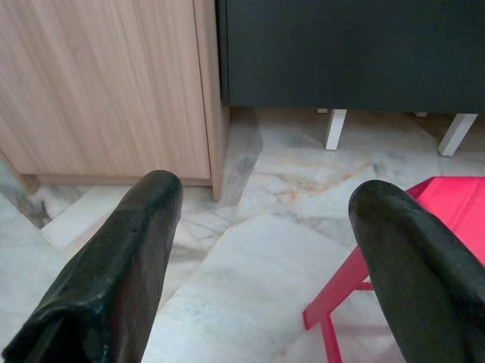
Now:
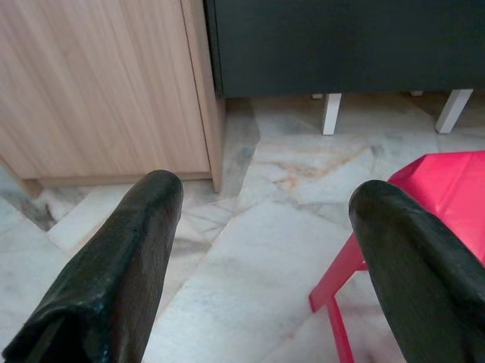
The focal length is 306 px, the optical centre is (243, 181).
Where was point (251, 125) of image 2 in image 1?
[255, 136]
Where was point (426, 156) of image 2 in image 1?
[433, 178]
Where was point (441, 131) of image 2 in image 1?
[443, 153]
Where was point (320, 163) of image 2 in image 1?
[321, 178]
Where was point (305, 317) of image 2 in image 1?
[297, 334]
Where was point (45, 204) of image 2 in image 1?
[41, 201]
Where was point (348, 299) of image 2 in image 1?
[343, 318]
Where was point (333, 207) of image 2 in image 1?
[332, 223]
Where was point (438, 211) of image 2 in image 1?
hidden
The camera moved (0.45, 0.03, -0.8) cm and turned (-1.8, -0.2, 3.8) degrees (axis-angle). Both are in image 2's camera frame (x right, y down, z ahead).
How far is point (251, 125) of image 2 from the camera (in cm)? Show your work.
In image 1: (255, 136)
Lens distortion: small
Without the rotation = (255, 136) rotated by (1.8, 0.2, -3.8) degrees = (253, 125)
Disparity in x = 253 - 251 = 2 px, too small to triangulate
Depth by eye ≈ 113.9 cm
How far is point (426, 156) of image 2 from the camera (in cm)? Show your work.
In image 1: (433, 178)
Lens distortion: small
Without the rotation = (433, 178) rotated by (1.8, 0.2, -3.8) degrees = (434, 156)
Disparity in x = 434 - 426 = 8 px, too small to triangulate
Depth by eye ≈ 34.9 cm
